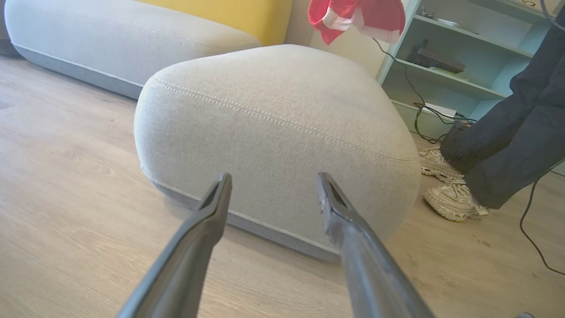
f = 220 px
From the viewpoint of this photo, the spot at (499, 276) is 61.8 centimeters away.
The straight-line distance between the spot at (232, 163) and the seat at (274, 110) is 12.3 centimeters.
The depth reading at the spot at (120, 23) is 77.5 centimeters.
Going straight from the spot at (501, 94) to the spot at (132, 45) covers 201.9 centimeters.
